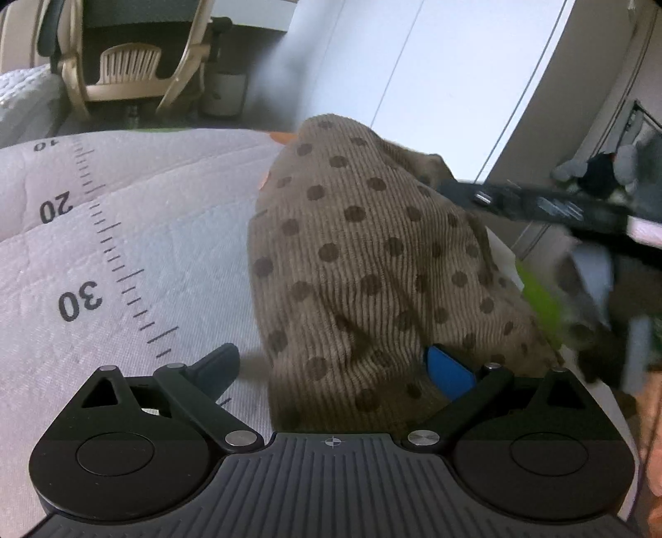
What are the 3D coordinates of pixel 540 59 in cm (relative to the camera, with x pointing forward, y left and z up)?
(38.3, -39.6, 42.1)

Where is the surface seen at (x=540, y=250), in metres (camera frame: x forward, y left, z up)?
(0.962, -0.762, 0.102)

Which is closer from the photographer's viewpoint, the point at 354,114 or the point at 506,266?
the point at 506,266

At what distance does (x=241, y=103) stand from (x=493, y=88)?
1.463 m

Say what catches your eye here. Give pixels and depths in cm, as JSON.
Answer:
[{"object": "printed play mat", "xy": [137, 248], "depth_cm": 16.9}]

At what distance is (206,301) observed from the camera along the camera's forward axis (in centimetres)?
16.5

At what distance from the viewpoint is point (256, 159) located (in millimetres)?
252

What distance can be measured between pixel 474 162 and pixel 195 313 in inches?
24.95

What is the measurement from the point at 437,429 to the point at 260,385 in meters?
0.096

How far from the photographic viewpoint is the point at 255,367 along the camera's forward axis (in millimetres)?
144

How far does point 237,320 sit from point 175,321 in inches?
1.38

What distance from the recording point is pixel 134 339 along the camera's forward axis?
135 millimetres

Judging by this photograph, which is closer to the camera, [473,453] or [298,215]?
[473,453]

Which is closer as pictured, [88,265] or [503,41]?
[88,265]

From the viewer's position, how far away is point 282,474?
0.049 metres

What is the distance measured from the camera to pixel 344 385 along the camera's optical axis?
9.3 centimetres

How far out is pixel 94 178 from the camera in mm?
179

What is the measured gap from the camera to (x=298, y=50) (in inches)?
40.01
